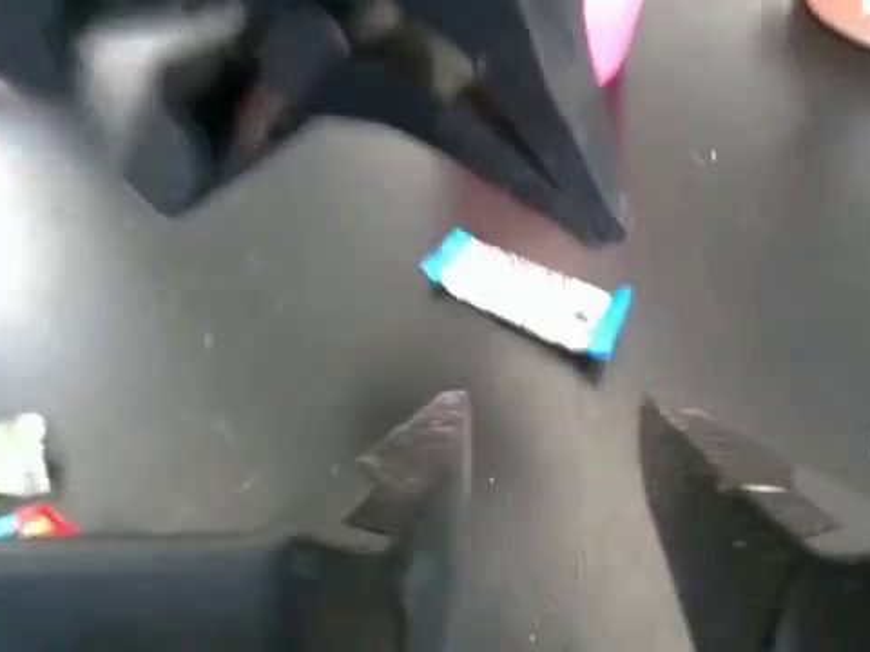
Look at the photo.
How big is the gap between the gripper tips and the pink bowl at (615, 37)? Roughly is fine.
29 centimetres

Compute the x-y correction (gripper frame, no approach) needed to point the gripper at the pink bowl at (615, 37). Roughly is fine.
right: 6 centimetres, then up: 9 centimetres

